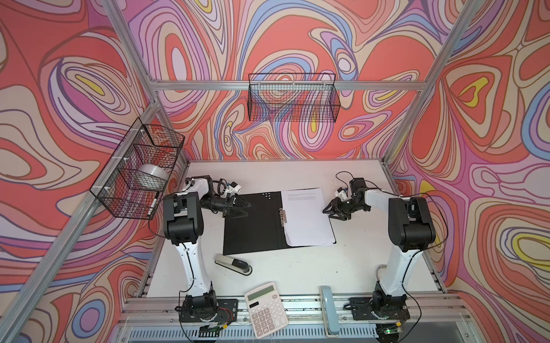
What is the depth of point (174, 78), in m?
0.908
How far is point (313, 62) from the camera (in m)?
0.888
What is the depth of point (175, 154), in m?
0.817
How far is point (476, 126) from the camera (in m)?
0.711
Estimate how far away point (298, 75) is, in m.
0.925
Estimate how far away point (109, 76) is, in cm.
71.3
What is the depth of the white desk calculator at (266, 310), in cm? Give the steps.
Real size ≈ 10.9 cm
Edges: (251, 314), (282, 305)
Apparent size = √((282 − 251)² + (314 − 305)²) = 32 px
Focal length ≈ 210 px
Distance = focal length × real size / apparent size = 210 × 10.9 / 32 = 71.5 cm
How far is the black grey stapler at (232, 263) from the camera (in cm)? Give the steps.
Real size ≈ 16.6 cm
Edges: (214, 255), (251, 271)
Apparent size = √((251 − 214)² + (271 − 255)²) = 40 px
Distance = focal length × real size / apparent size = 210 × 16.6 / 40 = 87.2 cm
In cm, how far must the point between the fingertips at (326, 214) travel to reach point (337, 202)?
10.9
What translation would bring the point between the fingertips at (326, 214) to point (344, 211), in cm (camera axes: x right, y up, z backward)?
5.5, 2.8, 9.2
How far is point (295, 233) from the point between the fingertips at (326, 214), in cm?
17.9
